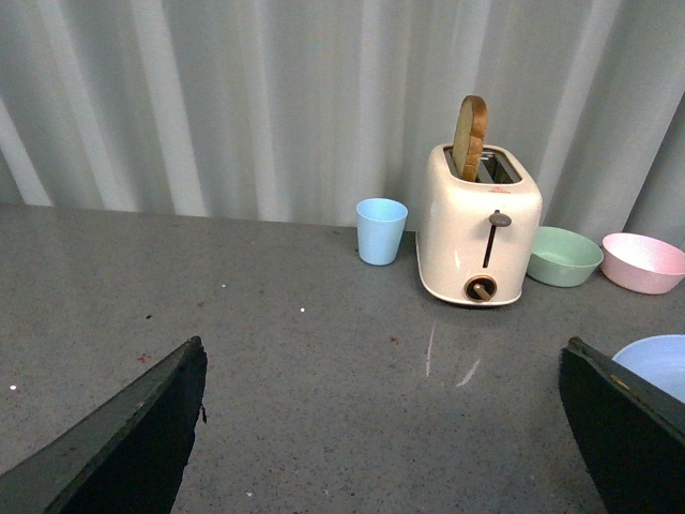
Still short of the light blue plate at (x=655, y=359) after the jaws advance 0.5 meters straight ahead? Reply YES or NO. NO
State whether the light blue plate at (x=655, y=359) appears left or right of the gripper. My answer: right.
